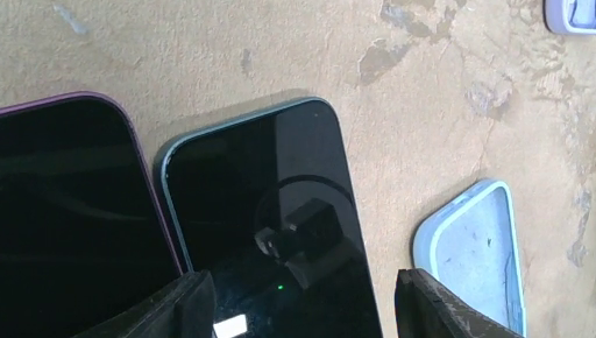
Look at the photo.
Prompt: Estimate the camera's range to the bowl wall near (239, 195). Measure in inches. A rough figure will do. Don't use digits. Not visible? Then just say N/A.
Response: N/A

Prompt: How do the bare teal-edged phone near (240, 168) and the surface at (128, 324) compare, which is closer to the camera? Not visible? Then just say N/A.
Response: the surface at (128, 324)

